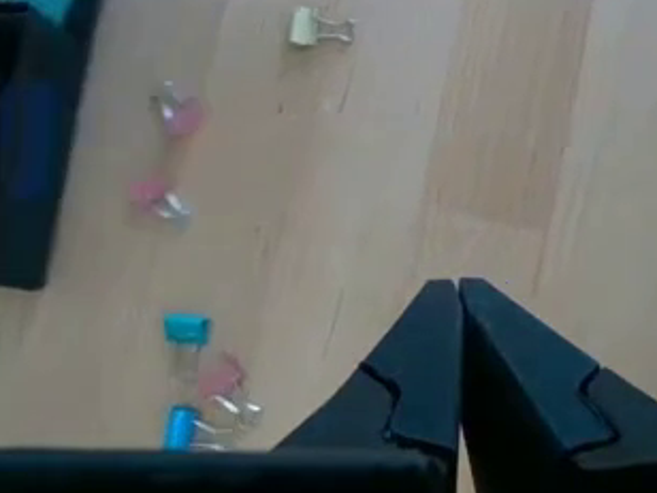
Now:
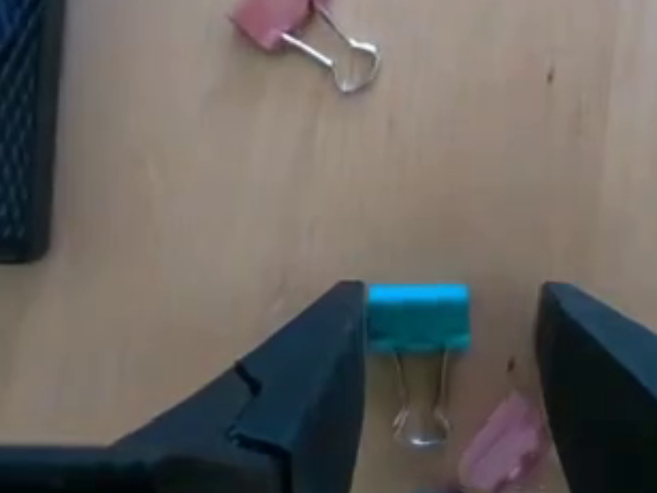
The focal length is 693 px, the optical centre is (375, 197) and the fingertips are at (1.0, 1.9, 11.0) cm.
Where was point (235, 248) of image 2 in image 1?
[121, 290]
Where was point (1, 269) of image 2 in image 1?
[23, 293]
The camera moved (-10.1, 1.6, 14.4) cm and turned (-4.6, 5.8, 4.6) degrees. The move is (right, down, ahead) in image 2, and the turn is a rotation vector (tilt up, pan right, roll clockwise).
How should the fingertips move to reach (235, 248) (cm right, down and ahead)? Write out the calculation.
Same point in image 1: (121, 290)
Lens distortion: small
With the camera's turn undone = (121, 290) rotated by (4.6, -5.8, -4.6) degrees = (47, 260)
Parallax in x = 47 - 235 = -188 px
Pixels from centre = 47 - 375 = -328 px
Depth = (focal length · move right - pixels from centre · move ahead) / parallax = (693 · (-10.1) - (-328) · 14.4) / (-188) = (-6999.3 - (-4723.2)) / (-188) = -2276.1 / (-188) = 12.1 cm
Right of the camera = (x - centre x) · depth / focal length = (235 - 375) · 12.1 / 693 = -2.4 cm
Down from the camera = (y - centre y) · depth / focal length = (248 - 197) · 12.1 / 693 = 0.9 cm
From the fingertips = (right, down, depth) - fingertips = (-2.4, 0.9, 12.1) - (1.0, 1.9, 11.0) = (-3.4, -1.0, 1.1) cm
Between the fingers? maybe
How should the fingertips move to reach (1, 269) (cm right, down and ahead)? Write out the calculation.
Same point in image 1: (23, 293)
Lens distortion: too large to triangulate
Estimated depth ≈ 11.8 cm
Right of the camera = (x - centre x) · depth / focal length = (1 - 375) · 11.8 / 693 = -6.4 cm
Down from the camera = (y - centre y) · depth / focal length = (269 - 197) · 11.8 / 693 = 1.2 cm
From the fingertips = (right, down, depth) - fingertips = (-6.4, 1.2, 11.8) - (1.0, 1.9, 11.0) = (-7.4, -0.7, 0.8) cm
Between the fingers? no
